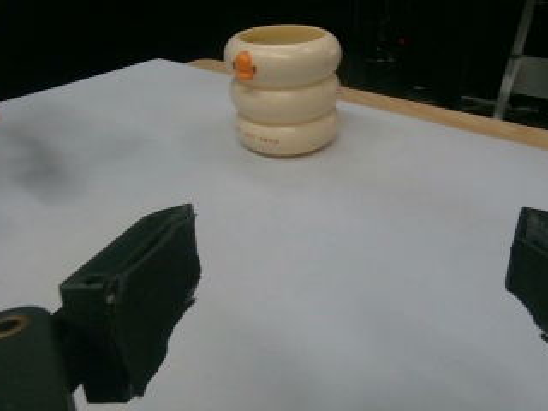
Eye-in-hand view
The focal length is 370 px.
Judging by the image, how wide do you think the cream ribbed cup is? 9.6 centimeters
